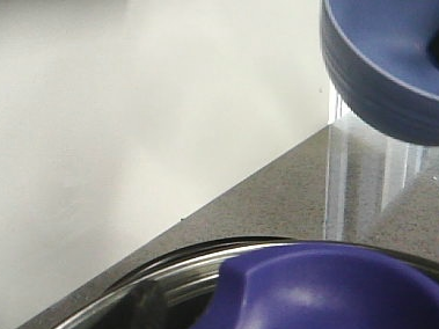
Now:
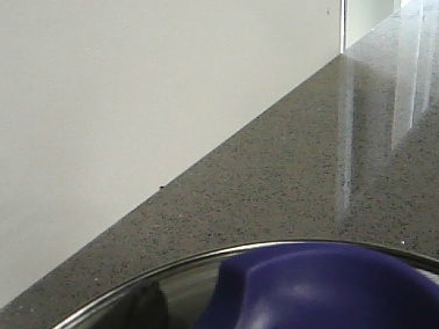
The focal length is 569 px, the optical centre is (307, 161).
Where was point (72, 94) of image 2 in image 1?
[129, 144]
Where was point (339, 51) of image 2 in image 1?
[328, 122]
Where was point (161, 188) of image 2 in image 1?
[182, 220]
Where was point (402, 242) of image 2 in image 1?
hidden
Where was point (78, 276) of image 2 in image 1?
[120, 277]
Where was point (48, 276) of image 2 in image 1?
[98, 276]
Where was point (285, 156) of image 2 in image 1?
[279, 201]
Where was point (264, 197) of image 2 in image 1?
[261, 229]
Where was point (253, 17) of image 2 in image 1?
[259, 94]
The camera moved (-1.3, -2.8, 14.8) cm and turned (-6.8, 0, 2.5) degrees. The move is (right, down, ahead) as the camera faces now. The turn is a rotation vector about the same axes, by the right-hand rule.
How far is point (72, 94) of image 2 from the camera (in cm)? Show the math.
Same point in image 1: (129, 144)
Lens distortion: small
Without the rotation = (129, 144) rotated by (6.8, 0, -2.5) degrees = (125, 84)
Parallax in x = 125 - 72 = 53 px
Pixels from centre = 125 - 307 = -182 px
Depth = (focal length * move right - pixels from centre * move ahead) / parallax = (569 * (-1.3) - (-182) * 14.8) / 53 = (-739.7 - (-2693.6)) / 53 = 1953.9 / 53 = 36.9 cm
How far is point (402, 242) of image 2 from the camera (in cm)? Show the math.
Same point in image 1: hidden, so can't triangulate
Depth ~ 42.5 cm
